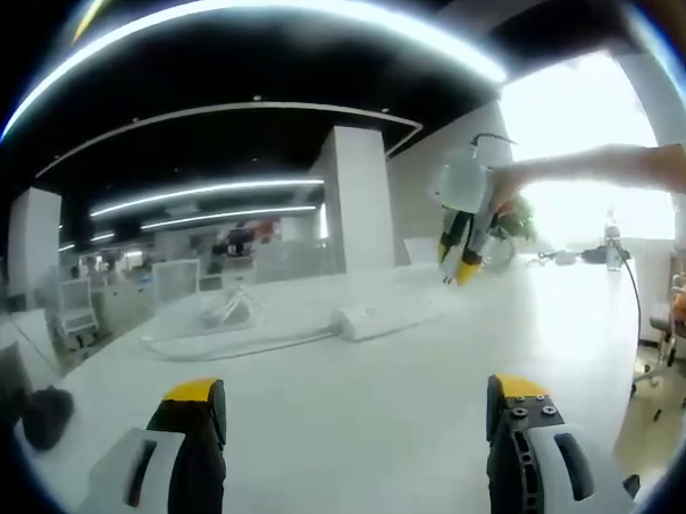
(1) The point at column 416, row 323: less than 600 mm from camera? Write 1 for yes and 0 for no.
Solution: 1
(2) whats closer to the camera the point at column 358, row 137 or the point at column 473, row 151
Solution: the point at column 473, row 151
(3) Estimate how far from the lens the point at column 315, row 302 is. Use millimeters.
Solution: 506 mm
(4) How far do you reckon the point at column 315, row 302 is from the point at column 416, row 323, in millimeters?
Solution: 249 mm
